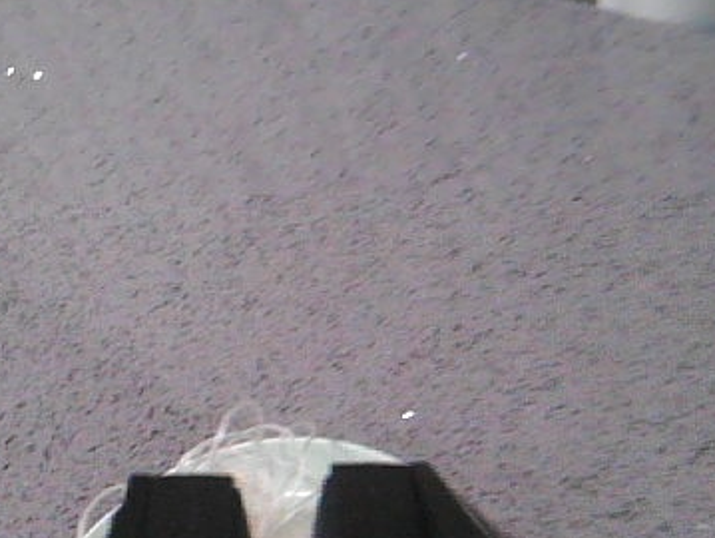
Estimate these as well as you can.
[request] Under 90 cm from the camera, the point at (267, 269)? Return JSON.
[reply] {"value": true}
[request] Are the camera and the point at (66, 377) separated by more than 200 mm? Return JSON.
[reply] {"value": true}
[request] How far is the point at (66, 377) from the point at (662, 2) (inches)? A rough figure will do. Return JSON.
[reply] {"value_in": 13}
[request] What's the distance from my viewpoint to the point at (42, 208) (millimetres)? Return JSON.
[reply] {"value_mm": 529}
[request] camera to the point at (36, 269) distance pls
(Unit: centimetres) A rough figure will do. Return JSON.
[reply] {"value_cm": 50}
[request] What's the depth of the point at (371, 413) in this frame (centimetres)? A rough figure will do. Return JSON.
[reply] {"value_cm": 39}
